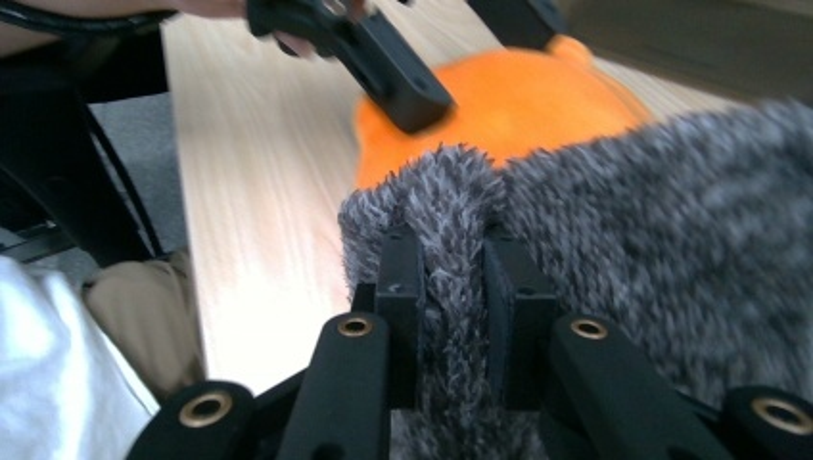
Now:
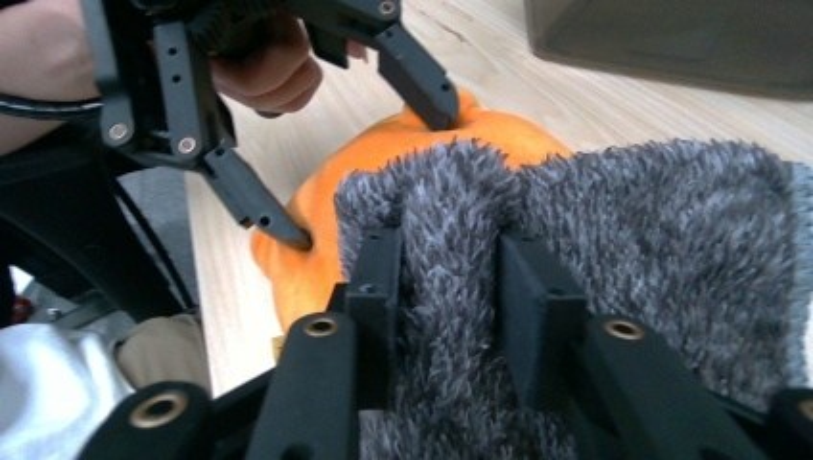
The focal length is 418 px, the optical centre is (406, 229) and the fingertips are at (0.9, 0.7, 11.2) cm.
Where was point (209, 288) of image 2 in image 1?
[201, 237]
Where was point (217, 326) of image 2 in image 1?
[210, 279]
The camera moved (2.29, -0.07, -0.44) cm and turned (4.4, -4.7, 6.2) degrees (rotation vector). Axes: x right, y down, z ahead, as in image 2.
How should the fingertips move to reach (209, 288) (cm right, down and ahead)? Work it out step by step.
Match in image 1: (201, 237)
Lens distortion: small
Without the rotation = (201, 237) rotated by (-4.4, 4.7, -6.2) degrees = (244, 288)
Shift in x = 244 - 209 = 35 px
Pixels from centre = 244 - 406 = -162 px
Depth = (focal length * move right - pixels from centre * move ahead) / shift = (418 * 2.29 - (-162) * (-0.44)) / 35 = (957.22 - 71.28) / 35 = 885.94 / 35 = 25.3 cm
Right of the camera = (x - centre x) * depth / focal length = (209 - 406) * 25.3 / 418 = -11.9 cm
Down from the camera = (y - centre y) * depth / focal length = (288 - 229) * 25.3 / 418 = 3.6 cm
Offset = (right, down, depth) - fingertips = (-11.9, 3.6, 25.3) - (0.9, 0.7, 11.2) = (-12.8, 2.9, 14.1) cm
Is that point where the fingertips would close? no
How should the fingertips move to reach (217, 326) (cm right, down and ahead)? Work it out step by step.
Match in image 1: (210, 279)
Lens distortion: small
Without the rotation = (210, 279) rotated by (-4.4, 4.7, -6.2) degrees = (256, 328)
Shift in x = 256 - 217 = 39 px
Pixels from centre = 256 - 406 = -150 px
Depth = (focal length * move right - pixels from centre * move ahead) / shift = (418 * 2.29 - (-150) * (-0.44)) / 39 = (957.22 - 66) / 39 = 891.22 / 39 = 22.9 cm
Right of the camera = (x - centre x) * depth / focal length = (217 - 406) * 22.9 / 418 = -10.4 cm
Down from the camera = (y - centre y) * depth / focal length = (326 - 229) * 22.9 / 418 = 5.3 cm
Offset = (right, down, depth) - fingertips = (-10.4, 5.3, 22.9) - (0.9, 0.7, 11.2) = (-11.3, 4.6, 11.7) cm
Is that point where the fingertips would close? no
